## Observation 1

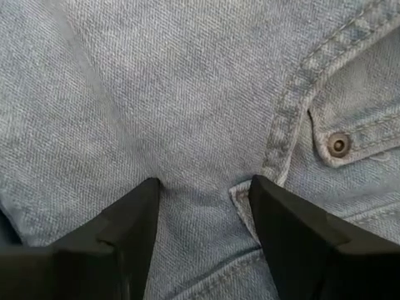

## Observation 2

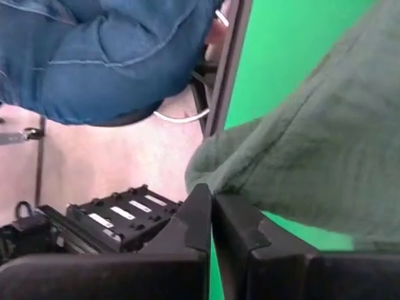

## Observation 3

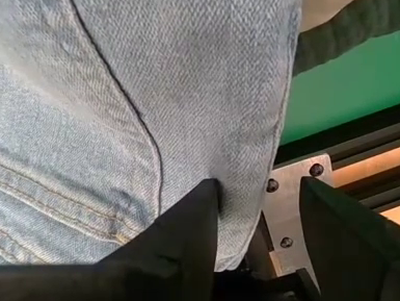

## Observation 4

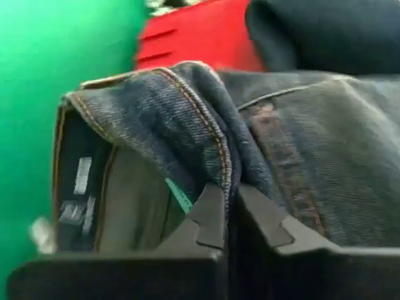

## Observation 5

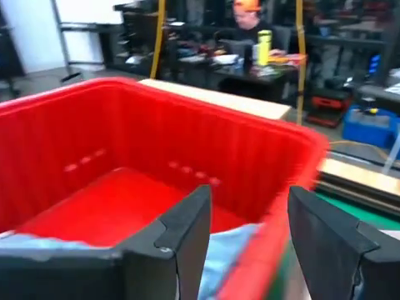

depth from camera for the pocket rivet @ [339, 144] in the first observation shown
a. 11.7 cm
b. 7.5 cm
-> a
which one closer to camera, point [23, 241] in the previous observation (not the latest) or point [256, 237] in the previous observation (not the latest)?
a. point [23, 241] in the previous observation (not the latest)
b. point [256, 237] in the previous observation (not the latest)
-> b
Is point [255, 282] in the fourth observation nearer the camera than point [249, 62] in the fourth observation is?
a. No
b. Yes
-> b
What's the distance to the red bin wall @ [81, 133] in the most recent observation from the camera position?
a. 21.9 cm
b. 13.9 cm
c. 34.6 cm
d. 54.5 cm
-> d
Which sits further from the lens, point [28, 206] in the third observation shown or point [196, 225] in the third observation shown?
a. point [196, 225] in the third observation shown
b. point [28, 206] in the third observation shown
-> b
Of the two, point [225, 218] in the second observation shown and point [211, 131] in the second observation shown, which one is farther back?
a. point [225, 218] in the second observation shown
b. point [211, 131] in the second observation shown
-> b
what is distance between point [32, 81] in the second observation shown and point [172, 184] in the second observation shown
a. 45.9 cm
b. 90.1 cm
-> b
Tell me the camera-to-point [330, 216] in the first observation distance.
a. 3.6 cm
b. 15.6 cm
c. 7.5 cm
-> c
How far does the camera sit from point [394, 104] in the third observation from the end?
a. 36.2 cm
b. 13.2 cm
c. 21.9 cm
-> c
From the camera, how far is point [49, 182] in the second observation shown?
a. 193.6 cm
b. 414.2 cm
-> a
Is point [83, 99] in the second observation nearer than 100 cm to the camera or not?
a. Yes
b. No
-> a
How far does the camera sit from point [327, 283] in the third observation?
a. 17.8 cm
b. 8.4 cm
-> b
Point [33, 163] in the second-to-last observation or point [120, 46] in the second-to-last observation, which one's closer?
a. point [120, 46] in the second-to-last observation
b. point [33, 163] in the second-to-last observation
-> b
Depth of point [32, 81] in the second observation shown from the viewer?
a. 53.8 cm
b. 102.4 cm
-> a
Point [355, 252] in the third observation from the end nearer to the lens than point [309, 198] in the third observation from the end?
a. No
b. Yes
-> b
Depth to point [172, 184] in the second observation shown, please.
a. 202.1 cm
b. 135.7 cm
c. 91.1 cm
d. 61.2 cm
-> b
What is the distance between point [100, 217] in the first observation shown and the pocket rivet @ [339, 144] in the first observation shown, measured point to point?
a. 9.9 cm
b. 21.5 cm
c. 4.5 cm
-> a
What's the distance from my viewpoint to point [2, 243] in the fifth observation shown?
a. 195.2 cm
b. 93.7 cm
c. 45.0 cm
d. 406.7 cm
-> c
